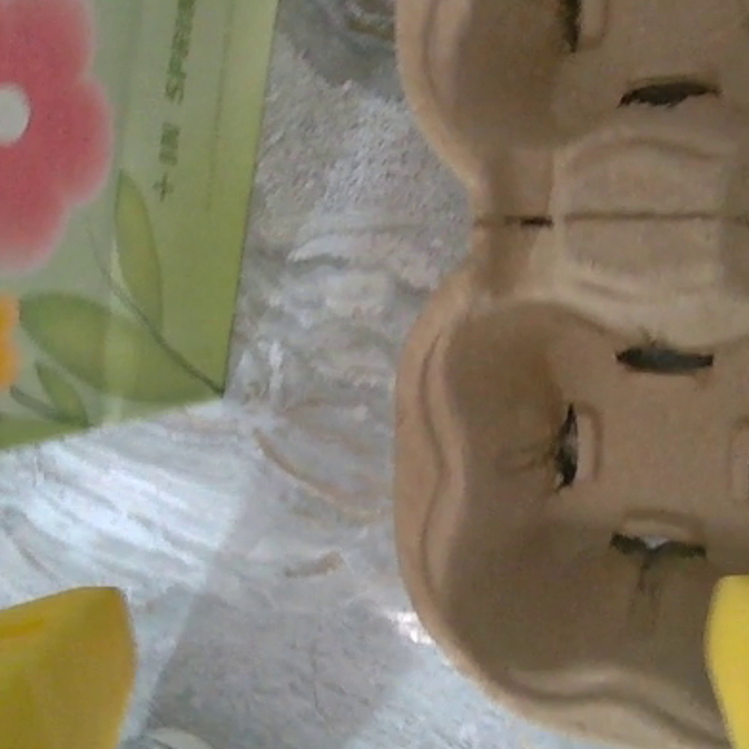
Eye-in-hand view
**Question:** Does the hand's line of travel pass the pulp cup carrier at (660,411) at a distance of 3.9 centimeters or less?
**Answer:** no

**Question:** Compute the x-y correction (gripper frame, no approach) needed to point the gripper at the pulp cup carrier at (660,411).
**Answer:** right by 6.0 centimeters, then down by 2.3 centimeters

